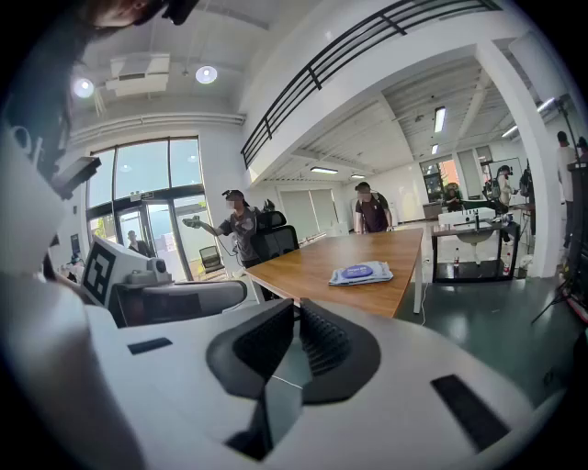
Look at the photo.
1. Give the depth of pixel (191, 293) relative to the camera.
105 millimeters.
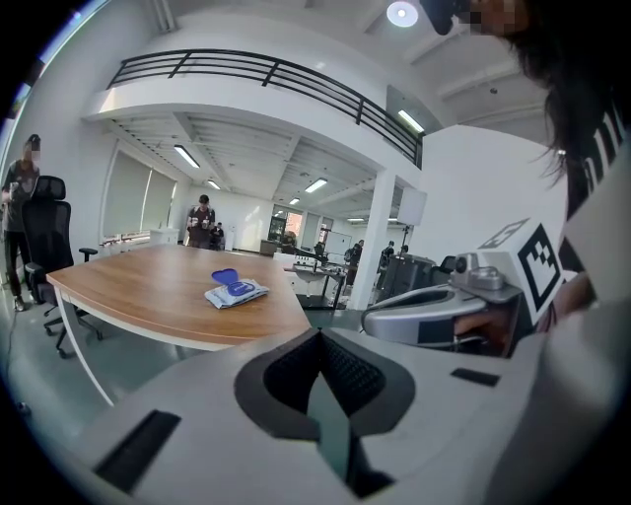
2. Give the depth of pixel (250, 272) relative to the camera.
797 millimeters.
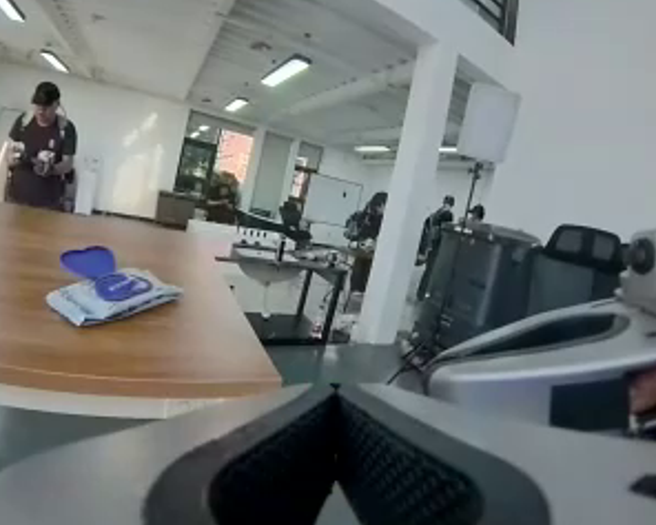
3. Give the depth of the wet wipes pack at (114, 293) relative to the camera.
483 millimeters.
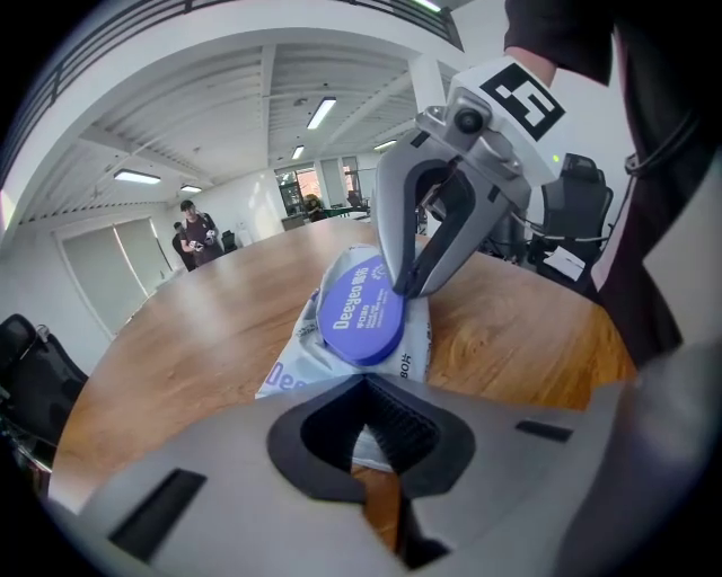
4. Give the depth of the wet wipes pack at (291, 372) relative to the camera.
103 millimeters.
